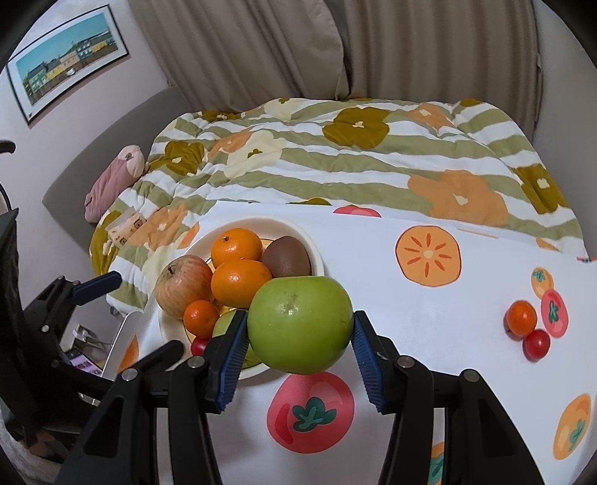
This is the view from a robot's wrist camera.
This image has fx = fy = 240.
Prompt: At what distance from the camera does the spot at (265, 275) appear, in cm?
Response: Looks like 20.5 centimeters.

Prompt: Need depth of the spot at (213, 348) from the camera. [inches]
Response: Maybe 3.2 inches.

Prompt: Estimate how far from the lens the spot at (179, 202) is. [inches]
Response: Close to 31.7 inches.

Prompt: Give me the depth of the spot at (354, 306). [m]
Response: Roughly 0.223 meters.

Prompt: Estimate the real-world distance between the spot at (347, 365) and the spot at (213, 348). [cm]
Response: About 15.0 centimeters apart.

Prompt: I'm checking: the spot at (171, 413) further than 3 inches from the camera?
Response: no

